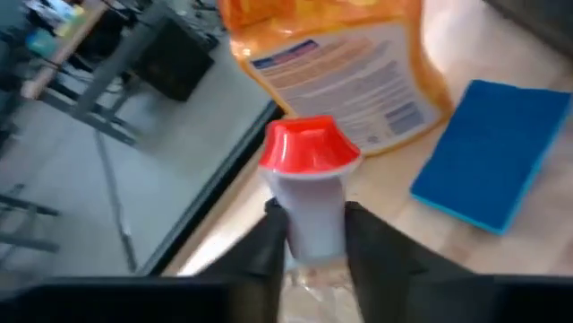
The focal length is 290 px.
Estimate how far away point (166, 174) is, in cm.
221.0
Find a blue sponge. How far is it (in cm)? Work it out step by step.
Location: (497, 166)
Edges: (454, 216), (522, 88)
Size in pixels = √((522 − 454)² + (216 − 88)²) = 145 px
Actual size ≈ 10.3 cm
Distance from the camera = focal length × actual size / size in pixels = 290 × 10.3 / 145 = 20.6 cm
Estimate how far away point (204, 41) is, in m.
2.734
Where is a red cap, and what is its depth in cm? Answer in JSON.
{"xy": [310, 147], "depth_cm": 9.0}
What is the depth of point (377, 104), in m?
0.207
